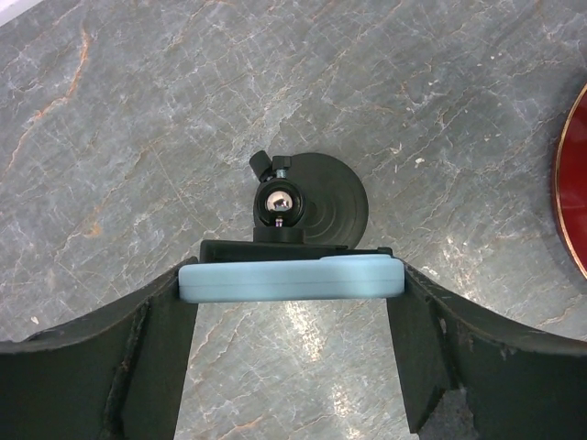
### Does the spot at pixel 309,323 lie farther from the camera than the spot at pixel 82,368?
Yes.

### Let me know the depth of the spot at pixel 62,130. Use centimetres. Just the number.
40.1

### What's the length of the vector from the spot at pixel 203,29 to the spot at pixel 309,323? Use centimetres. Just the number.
32.5

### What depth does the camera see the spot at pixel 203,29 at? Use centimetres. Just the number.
37.8

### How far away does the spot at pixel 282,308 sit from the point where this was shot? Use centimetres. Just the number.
36.3

